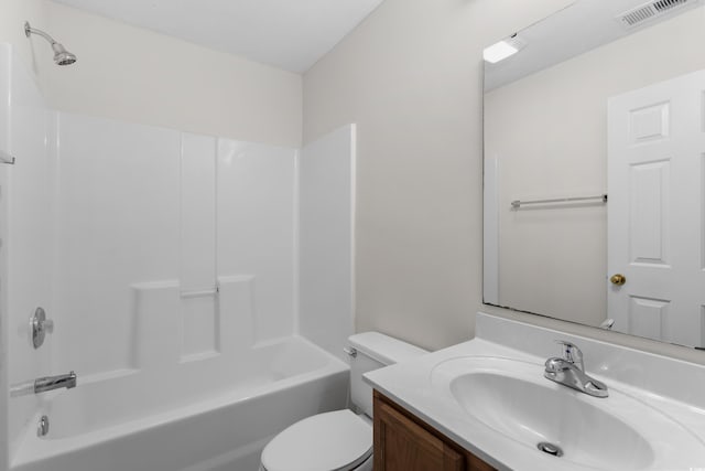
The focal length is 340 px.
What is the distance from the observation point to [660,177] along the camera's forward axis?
87cm

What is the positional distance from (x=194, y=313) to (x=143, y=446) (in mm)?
918

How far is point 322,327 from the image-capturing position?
2297 mm

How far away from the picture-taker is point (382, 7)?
178 centimetres

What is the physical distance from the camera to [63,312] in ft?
6.04

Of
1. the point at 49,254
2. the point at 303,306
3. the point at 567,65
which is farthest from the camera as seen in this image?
the point at 303,306

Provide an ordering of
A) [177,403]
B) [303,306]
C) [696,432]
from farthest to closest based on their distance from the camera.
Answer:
[303,306], [177,403], [696,432]

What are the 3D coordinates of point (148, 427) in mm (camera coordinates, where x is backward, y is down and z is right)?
(-1386, 789, -841)

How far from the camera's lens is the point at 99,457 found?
1297 mm

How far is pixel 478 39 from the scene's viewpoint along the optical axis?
4.29 feet

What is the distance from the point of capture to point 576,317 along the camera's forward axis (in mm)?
1023

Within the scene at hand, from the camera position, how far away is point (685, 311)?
0.83 metres

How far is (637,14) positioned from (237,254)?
228 cm

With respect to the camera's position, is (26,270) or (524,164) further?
(26,270)

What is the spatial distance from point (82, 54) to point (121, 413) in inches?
80.1

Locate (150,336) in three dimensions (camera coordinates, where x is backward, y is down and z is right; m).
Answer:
(-2.04, 0.61, -1.22)

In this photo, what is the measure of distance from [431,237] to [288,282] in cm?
142

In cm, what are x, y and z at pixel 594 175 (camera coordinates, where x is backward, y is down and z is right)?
(-99, -17, 71)

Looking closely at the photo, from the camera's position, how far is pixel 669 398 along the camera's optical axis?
0.83m

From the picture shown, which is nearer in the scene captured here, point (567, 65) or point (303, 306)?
point (567, 65)

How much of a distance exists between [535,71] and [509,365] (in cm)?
98

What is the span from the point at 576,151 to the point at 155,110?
7.41 feet

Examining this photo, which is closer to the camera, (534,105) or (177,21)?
(534,105)
